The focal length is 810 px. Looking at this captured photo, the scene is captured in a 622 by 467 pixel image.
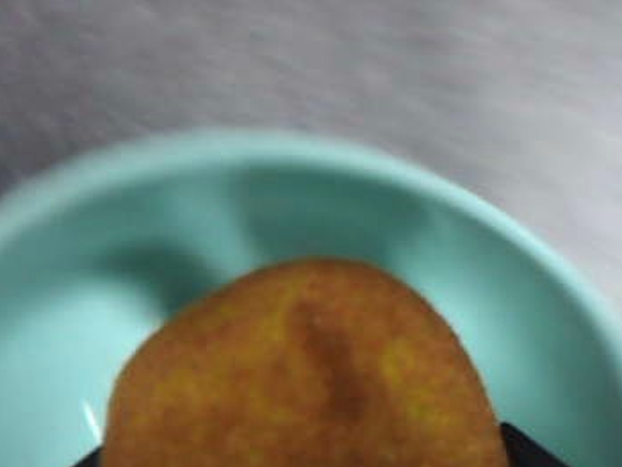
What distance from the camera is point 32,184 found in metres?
0.172

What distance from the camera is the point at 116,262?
152 millimetres

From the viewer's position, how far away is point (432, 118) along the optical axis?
0.546 ft

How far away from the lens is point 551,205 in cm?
17.0

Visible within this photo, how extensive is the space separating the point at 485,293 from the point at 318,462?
73 millimetres

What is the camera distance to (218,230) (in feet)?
0.496

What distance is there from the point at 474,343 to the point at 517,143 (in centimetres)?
4.3

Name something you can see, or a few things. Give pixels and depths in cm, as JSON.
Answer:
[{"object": "grey desk", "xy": [539, 25], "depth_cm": 16.2}]

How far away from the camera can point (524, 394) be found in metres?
0.157

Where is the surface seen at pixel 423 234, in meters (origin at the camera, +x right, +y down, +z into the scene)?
(0.021, 0.000, 0.152)

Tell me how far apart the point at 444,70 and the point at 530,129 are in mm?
22

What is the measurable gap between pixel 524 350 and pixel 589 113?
0.051 meters

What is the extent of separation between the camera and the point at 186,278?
0.153 meters

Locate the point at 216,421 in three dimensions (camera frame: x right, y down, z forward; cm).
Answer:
(-1.1, 2.2, 9.4)

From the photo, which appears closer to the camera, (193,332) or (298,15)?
(193,332)

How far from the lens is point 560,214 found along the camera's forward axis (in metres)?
0.171

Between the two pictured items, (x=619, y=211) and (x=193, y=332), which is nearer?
(x=193, y=332)
